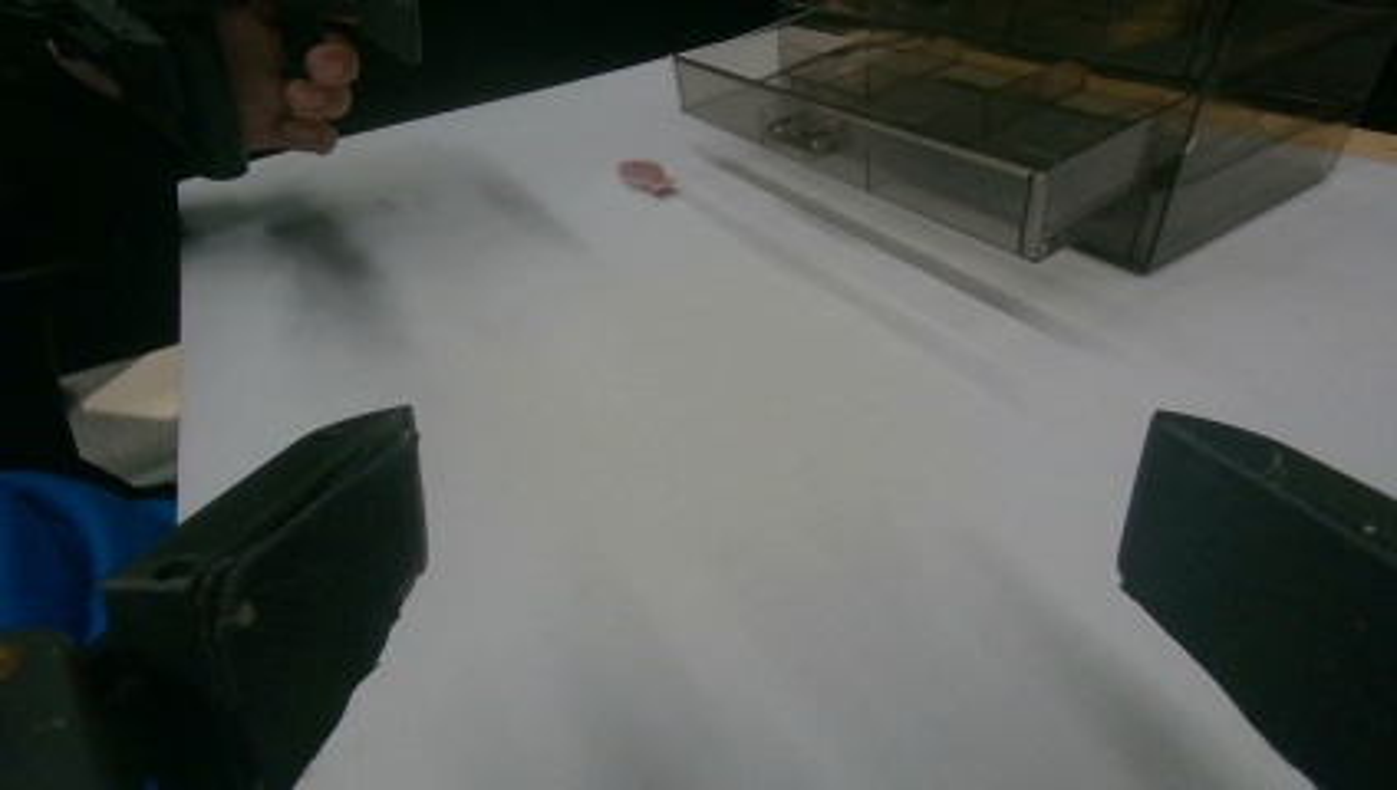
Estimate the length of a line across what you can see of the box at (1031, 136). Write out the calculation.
Physical size ≈ 25.4 cm
Opposite edges: (742, 136), (1345, 136)
Size in pixels = 1345 − 742 = 603 px
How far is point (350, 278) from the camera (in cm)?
34.5
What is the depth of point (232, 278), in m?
0.36
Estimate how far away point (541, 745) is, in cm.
16.0
